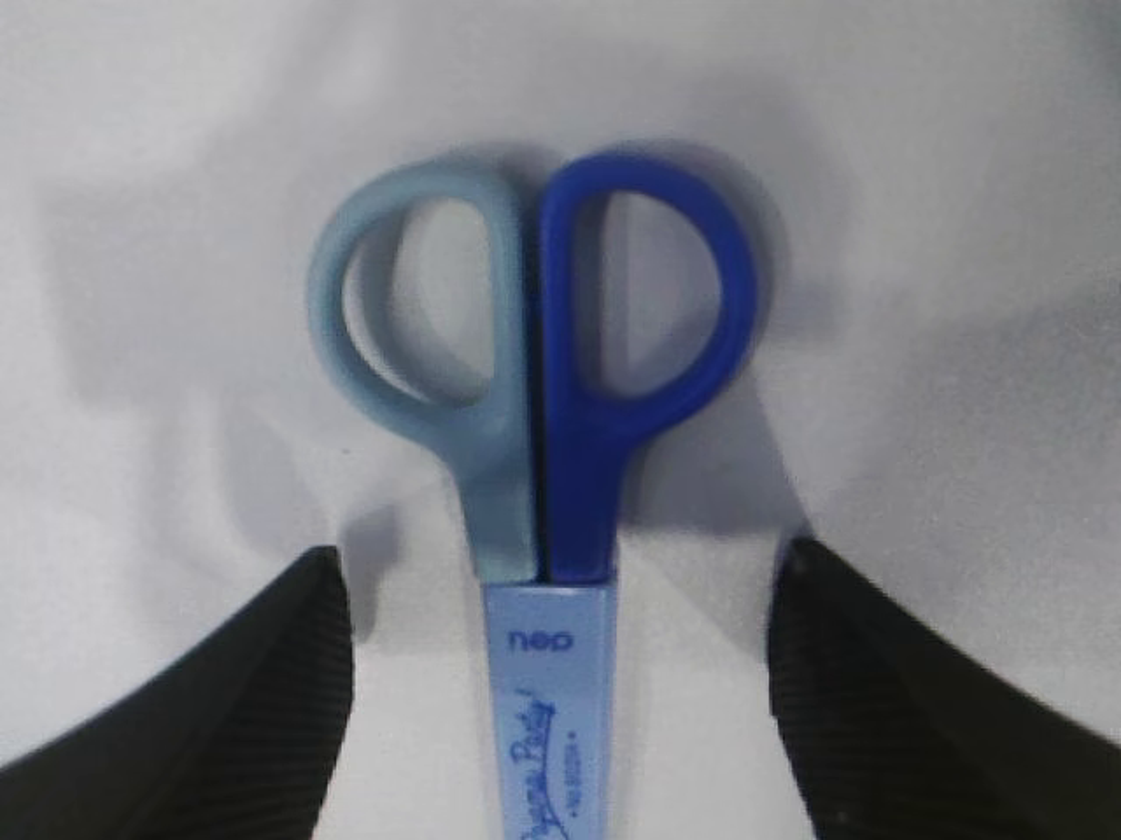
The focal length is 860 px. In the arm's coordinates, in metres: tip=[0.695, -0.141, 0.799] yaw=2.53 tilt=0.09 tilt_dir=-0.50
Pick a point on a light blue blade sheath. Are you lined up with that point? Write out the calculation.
Light blue blade sheath: pixel (550, 683)
Where the gripper would land: (556, 566)
Error right in the image: about 0.000 m
Error up in the image: about -0.014 m
Image right, in the arm's axes = (cos(yaw), sin(yaw)) = (cos(2.53), sin(2.53)) = (-0.819, 0.574)
Image up, in the arm's axes = (-sin(yaw), cos(yaw)) = (-0.574, -0.819)
Move = error right * image right + error up * image up = 0.000 * (-0.819, 0.574) + (-0.014) * (-0.574, -0.819) = (0.008, 0.011) m
Goal = tip + move = (0.695, -0.141) + (0.008, 0.011) = (0.703, -0.130) m
Length of the move = sqrt(0.008^2 + 0.011^2) = 0.014 m
Lined up (within 0.02 m)? 0.014 < 0.02, so yes
